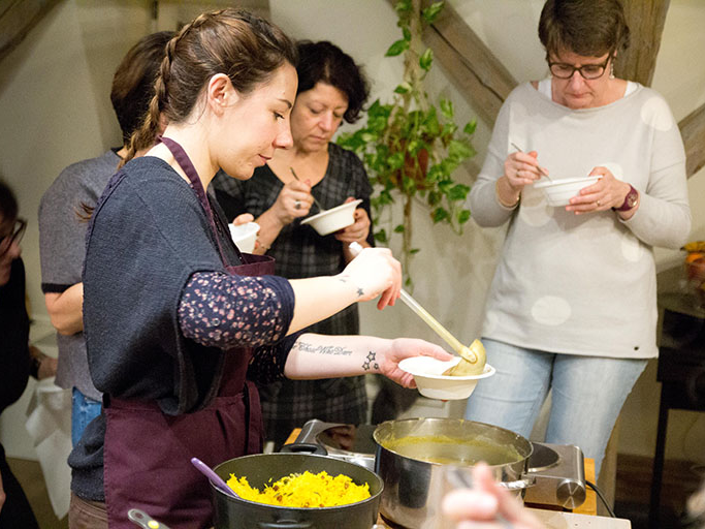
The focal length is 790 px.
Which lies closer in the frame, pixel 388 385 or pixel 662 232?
pixel 662 232

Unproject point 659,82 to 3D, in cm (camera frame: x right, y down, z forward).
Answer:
(117, -70, 302)

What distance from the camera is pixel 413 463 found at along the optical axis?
118cm

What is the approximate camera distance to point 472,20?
3.07 meters

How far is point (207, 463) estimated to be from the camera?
4.28 feet

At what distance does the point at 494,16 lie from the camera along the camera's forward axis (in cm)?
306

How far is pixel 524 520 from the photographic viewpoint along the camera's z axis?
625 millimetres

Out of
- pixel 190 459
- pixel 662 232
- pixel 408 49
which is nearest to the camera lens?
pixel 190 459

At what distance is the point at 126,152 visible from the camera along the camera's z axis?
5.26ft

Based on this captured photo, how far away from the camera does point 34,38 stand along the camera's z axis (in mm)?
3167

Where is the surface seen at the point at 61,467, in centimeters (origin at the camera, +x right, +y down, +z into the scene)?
(-99, 69, 272)

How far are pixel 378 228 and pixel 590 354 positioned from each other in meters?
1.28

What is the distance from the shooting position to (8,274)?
242 centimetres

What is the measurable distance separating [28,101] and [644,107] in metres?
2.35

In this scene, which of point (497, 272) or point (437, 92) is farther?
point (437, 92)

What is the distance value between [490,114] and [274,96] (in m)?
1.79

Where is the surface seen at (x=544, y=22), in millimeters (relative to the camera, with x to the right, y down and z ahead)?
(523, -659, 2155)

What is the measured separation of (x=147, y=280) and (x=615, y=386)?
1.52 m

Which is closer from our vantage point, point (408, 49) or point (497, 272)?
point (497, 272)

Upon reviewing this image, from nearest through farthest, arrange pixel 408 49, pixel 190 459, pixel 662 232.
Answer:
pixel 190 459 < pixel 662 232 < pixel 408 49

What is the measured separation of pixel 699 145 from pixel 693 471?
1.40m

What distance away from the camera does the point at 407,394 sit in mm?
3211

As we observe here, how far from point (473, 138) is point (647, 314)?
1.17 meters
